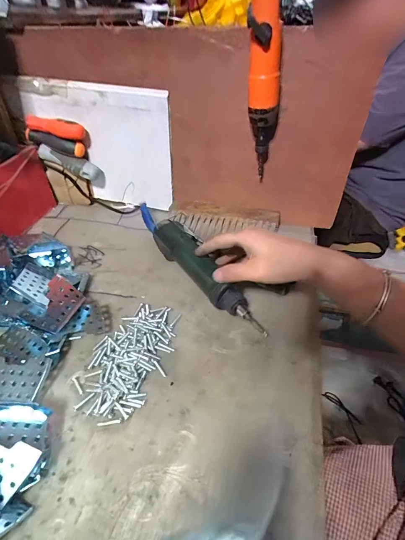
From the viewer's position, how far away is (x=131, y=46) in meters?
0.432

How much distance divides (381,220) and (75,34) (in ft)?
3.210

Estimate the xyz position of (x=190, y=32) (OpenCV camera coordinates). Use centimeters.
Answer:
(-1.7, -32.2, 41.1)

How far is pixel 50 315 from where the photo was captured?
1.180ft

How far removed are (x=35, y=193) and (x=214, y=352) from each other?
0.445m

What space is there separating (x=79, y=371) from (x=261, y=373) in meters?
0.201

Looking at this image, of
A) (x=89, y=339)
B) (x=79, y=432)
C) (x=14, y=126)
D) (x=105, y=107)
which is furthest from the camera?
(x=14, y=126)

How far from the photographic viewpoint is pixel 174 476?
260 millimetres

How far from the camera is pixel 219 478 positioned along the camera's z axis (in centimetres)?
25.8

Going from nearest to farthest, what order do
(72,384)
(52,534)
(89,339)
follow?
1. (52,534)
2. (72,384)
3. (89,339)

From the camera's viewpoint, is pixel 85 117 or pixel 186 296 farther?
pixel 85 117

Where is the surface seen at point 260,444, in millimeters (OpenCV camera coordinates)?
(53, 159, 276)

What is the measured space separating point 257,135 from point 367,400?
110.1cm

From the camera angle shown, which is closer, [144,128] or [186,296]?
[186,296]

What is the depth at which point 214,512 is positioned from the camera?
0.787 feet

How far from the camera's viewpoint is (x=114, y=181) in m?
0.584

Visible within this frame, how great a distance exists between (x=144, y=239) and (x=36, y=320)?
0.733ft

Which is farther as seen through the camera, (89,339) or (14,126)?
(14,126)

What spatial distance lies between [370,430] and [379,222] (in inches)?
27.78

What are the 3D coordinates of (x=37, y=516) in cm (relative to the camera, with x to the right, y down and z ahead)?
(-13.2, 19.7, 24.2)

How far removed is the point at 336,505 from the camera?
38.2cm

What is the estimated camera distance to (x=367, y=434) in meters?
1.025

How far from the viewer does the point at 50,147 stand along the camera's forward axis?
21.25 inches
